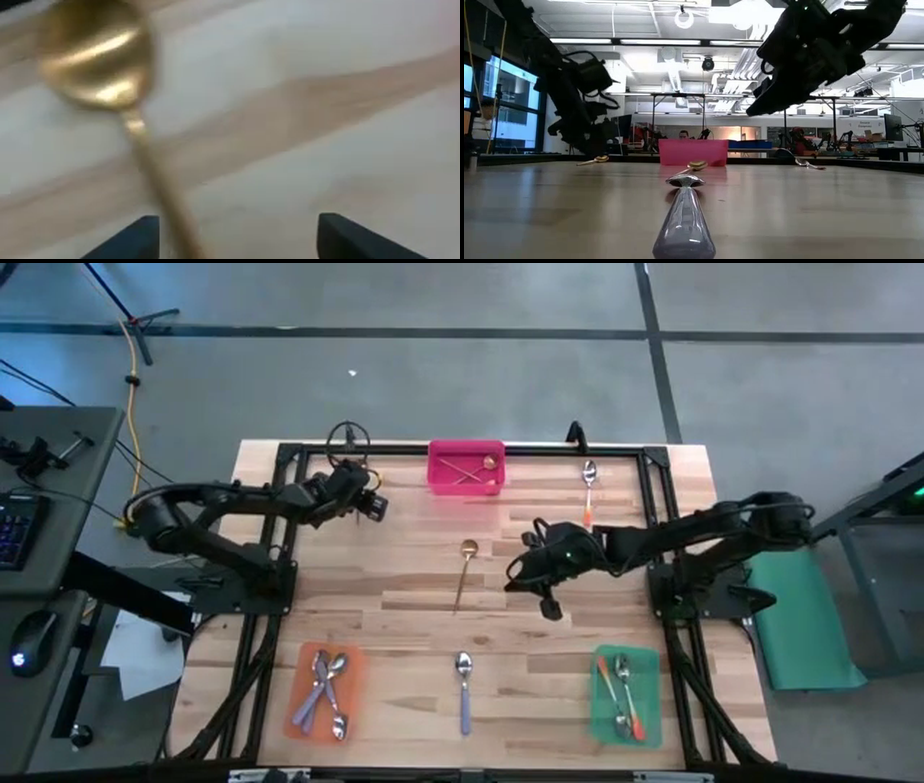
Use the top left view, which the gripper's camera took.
Question: Estimate depth: the gold spoon near <97, 50>. Measure in centimeters. Number only.
Answer: 14.4

Question: Estimate the camera's range to the spot at <184, 133>. Measure in centimeters. Number only.
Answer: 14.1

Question: Is the gap between the camera and the spot at <453, 196> smaller than 6 centimetres?
Answer: no

Question: Find the depth of the spot at <125, 72>. Measure in centimeters. Number only.
Answer: 14.6

Question: Could you tell me how far apart the gold spoon near <97, 50> and the spot at <399, 205> really are, in centimeters? Number only.
Answer: 10.8

Question: Tell me how far into the scene the spot at <128, 158> sits, measured from the camera. Measure in centimeters. Number only.
Answer: 13.8

Question: The spot at <399, 205> — depth, in centimeters? Number only.
Answer: 13.2

Question: camera to the spot at <58, 91> distance pls
Measure in centimeters. Number only.
Answer: 14.2

